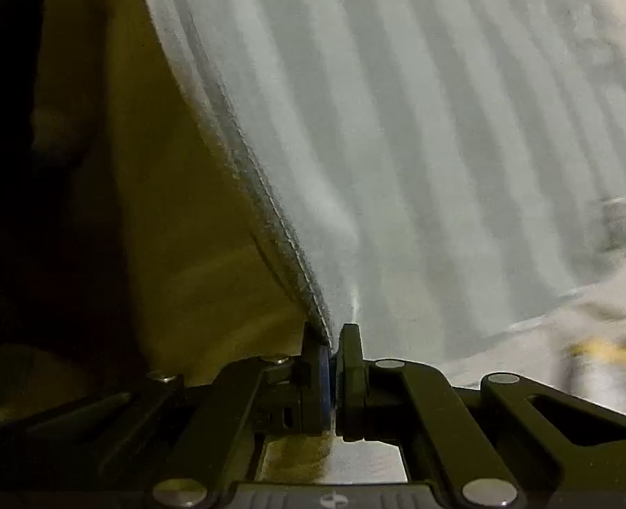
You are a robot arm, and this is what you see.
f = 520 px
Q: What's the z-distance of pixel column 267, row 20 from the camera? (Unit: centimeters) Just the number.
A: 31.3
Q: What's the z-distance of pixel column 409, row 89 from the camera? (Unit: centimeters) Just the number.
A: 33.8
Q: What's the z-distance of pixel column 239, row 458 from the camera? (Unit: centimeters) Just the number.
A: 6.8
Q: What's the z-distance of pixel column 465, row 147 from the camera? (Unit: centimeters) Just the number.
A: 34.5
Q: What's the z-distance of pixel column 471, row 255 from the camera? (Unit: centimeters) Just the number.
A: 32.7
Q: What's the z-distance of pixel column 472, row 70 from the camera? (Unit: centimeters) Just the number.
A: 36.5
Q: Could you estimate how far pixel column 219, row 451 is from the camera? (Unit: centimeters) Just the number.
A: 6.6
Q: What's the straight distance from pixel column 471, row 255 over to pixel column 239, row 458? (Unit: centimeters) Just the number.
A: 28.4
